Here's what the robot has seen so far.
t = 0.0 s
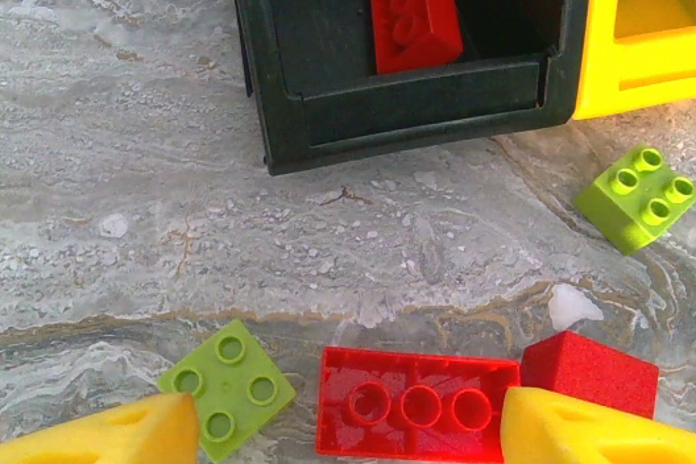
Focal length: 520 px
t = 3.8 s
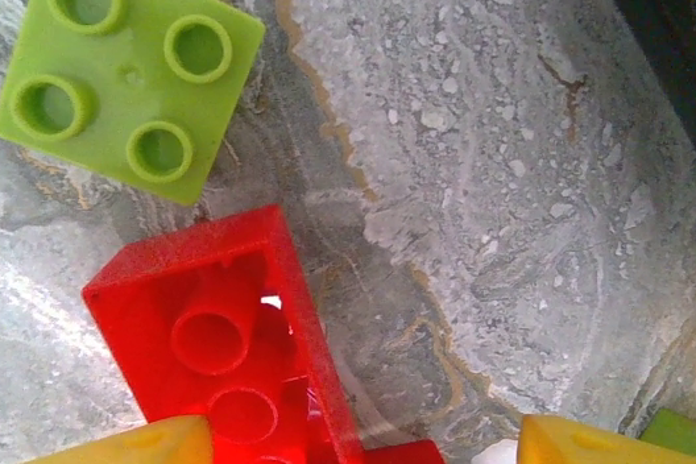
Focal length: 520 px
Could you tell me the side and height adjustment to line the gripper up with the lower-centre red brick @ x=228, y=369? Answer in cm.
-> Left 2.0 cm, up 1.3 cm.
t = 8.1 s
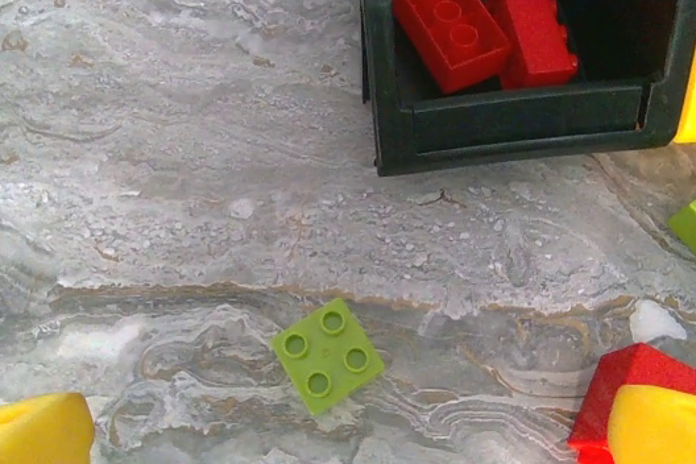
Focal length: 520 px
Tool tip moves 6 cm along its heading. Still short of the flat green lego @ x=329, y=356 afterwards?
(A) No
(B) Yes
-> (B) Yes
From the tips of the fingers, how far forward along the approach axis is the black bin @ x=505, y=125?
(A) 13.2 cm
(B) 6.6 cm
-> (A) 13.2 cm
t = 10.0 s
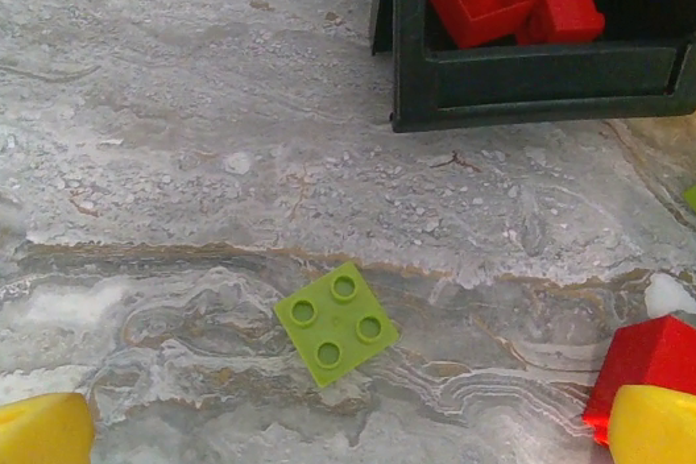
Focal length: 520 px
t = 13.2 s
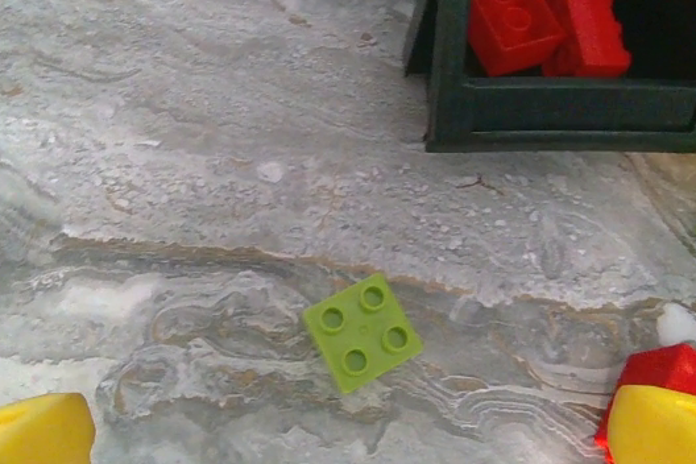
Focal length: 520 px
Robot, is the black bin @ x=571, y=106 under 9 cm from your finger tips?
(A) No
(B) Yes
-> (A) No
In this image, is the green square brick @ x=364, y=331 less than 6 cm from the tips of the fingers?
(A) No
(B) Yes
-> (A) No
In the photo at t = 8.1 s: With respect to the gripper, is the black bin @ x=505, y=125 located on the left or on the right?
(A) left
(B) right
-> (B) right
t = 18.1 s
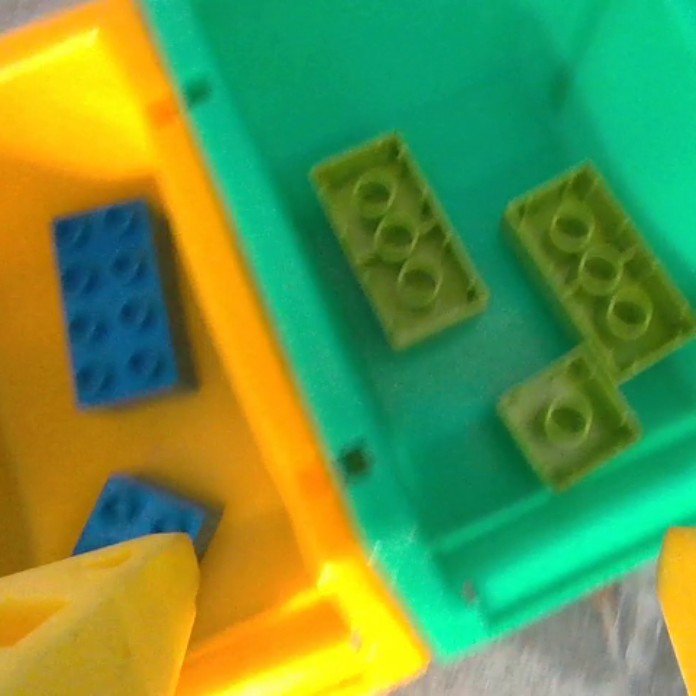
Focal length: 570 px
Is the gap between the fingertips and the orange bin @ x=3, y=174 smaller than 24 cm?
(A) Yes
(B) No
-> (A) Yes
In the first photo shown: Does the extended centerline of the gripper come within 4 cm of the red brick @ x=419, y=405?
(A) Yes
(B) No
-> (B) No
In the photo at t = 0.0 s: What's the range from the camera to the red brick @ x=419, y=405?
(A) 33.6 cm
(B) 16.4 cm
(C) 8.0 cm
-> (B) 16.4 cm
